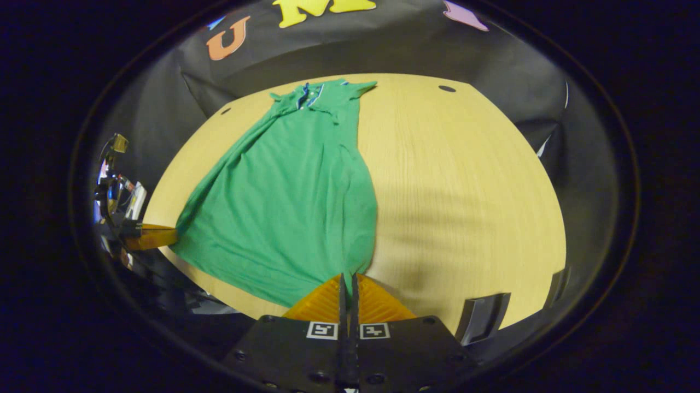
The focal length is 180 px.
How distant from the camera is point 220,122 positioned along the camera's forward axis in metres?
0.442

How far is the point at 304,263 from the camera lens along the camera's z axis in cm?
17.0

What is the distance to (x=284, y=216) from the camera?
20.2 centimetres

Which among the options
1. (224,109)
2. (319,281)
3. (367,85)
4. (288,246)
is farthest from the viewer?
(224,109)

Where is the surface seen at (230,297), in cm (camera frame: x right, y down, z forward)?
(-15.6, 14.2, 15.1)

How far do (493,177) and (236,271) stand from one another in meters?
0.380

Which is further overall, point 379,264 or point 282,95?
point 282,95

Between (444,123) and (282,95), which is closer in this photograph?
(444,123)

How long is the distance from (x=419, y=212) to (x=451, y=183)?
68mm

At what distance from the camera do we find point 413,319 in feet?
0.211

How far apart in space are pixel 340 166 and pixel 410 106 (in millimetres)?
232

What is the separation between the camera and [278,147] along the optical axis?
27.2cm

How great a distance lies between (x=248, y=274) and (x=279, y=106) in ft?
1.315

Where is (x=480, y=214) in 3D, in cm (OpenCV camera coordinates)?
(15.9, 1.7, 17.0)

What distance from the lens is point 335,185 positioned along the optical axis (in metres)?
0.214

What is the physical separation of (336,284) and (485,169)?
0.261 metres

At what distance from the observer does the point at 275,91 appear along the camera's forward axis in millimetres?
485

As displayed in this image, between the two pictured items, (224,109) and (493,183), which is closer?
(493,183)

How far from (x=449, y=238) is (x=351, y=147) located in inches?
7.43

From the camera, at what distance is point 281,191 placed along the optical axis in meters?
0.221

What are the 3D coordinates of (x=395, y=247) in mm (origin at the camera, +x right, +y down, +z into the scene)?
(46, 54, 169)

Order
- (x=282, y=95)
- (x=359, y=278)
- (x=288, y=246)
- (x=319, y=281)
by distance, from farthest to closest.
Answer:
(x=282, y=95)
(x=288, y=246)
(x=319, y=281)
(x=359, y=278)

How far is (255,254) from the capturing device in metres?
0.177
